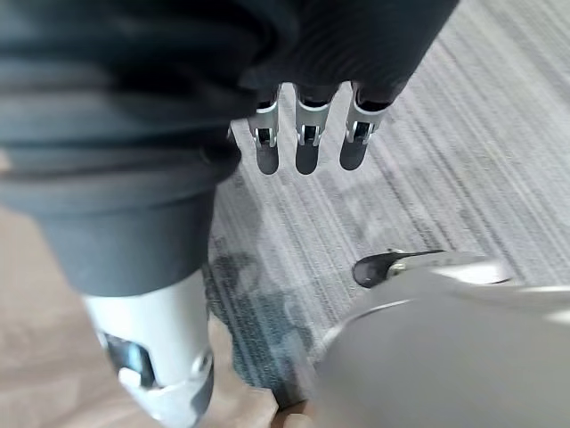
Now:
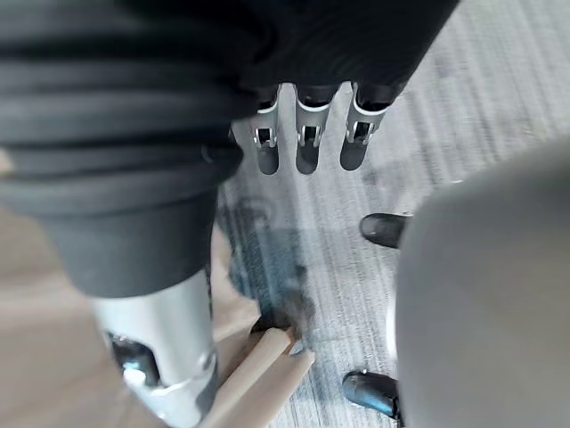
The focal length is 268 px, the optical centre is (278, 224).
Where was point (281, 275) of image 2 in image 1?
[285, 341]
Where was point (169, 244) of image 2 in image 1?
on the gripper
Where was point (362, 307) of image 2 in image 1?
hidden
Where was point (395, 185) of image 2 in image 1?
[375, 224]
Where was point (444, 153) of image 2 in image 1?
[411, 186]
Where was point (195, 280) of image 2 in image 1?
on the gripper
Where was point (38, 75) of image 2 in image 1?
on the gripper
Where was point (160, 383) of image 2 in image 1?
on the gripper
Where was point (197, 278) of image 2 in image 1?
on the gripper
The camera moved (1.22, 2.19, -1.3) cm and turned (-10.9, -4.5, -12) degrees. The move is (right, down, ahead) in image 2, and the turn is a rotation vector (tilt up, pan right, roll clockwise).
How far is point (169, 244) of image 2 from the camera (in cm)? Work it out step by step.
Same point in image 1: it moves with the camera, so can't triangulate
Depth by eye ≈ 5.4 cm
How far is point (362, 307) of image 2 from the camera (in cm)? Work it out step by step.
Same point in image 1: hidden, so can't triangulate
Depth by eye ≈ 54.9 cm
